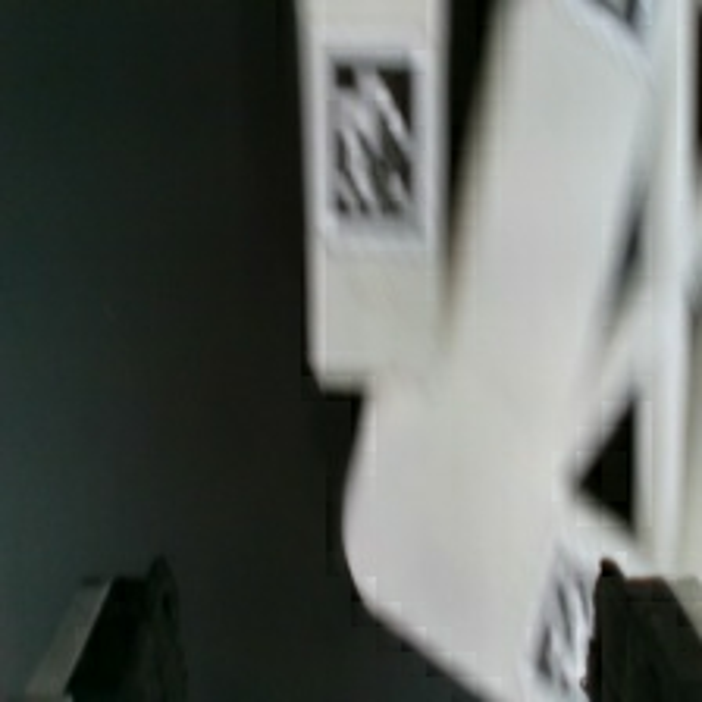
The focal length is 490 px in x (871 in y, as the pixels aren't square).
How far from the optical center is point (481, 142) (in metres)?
0.12

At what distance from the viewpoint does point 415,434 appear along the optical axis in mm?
127

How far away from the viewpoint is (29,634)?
158 mm

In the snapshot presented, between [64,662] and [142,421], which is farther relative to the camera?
[142,421]

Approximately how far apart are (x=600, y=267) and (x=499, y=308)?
2.3 cm

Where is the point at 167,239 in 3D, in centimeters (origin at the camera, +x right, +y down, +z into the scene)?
(-5.5, -1.7, 14.4)

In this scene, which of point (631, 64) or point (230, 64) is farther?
point (230, 64)

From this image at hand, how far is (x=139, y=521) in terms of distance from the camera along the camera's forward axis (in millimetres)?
153

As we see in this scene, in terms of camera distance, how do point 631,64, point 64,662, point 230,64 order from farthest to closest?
point 230,64
point 631,64
point 64,662

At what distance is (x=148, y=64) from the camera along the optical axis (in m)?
0.14

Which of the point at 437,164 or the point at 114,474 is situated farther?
the point at 114,474

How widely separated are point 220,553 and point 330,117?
86 mm

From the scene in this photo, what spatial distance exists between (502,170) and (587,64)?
0.02 meters

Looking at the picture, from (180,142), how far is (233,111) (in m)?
0.02

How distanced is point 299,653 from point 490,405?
0.08m

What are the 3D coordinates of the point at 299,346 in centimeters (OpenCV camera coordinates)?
(-1.7, 0.0, 14.6)

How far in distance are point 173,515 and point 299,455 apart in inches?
1.58

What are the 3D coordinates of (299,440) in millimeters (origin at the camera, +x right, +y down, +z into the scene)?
(-17, 16, 149)

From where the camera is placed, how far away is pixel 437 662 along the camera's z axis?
156 mm

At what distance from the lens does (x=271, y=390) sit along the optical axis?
0.15m

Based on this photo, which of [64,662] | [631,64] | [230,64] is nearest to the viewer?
[64,662]

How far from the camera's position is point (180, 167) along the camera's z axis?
14.2 cm

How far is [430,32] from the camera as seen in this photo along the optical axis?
0.11 m
